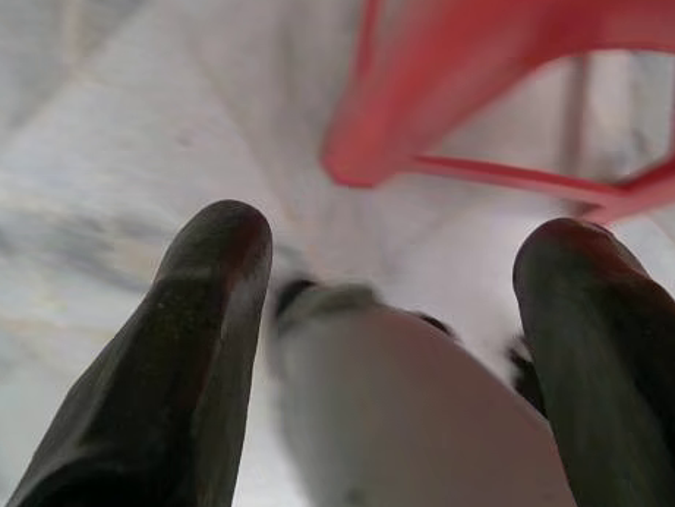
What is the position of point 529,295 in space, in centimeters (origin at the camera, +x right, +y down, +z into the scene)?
(3.2, 0.7, 9.9)

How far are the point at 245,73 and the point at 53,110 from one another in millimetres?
203

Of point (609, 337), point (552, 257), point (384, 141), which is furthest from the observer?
point (384, 141)

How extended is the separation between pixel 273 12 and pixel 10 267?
0.383 m

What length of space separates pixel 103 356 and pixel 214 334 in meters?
0.012

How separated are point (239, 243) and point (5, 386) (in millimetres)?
640

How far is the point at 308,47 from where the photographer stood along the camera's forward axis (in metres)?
0.636

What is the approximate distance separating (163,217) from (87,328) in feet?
0.454

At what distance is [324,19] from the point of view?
0.637 m

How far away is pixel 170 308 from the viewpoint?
0.226ft

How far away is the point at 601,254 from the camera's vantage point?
8.5 centimetres

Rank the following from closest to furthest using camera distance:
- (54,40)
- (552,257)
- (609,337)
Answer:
(609,337)
(552,257)
(54,40)

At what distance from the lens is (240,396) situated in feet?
0.264

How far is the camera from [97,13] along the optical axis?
0.623 m

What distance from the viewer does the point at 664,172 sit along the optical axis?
1.602 feet

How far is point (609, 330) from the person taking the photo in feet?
0.233

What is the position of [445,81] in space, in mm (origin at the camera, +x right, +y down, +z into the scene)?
(60, -95, 324)

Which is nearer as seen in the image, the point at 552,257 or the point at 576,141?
the point at 552,257

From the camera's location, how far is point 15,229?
2.036 ft

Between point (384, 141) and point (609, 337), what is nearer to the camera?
point (609, 337)

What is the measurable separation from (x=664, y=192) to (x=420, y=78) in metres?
0.273

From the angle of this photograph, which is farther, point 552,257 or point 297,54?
point 297,54

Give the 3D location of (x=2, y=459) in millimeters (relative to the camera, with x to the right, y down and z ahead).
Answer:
(-341, 209, 625)
